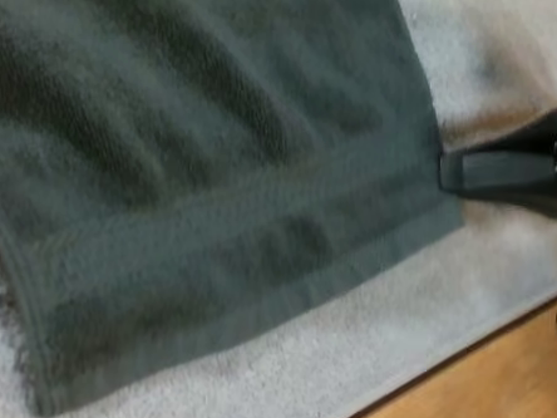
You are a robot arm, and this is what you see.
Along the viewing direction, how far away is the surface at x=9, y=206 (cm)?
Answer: approximately 27.7 cm
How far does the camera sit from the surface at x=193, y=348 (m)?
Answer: approximately 0.320 m
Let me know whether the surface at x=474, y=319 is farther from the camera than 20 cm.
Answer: yes
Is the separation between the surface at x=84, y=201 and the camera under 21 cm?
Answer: no
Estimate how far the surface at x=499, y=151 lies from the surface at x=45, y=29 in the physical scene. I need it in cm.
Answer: approximately 23.6 cm
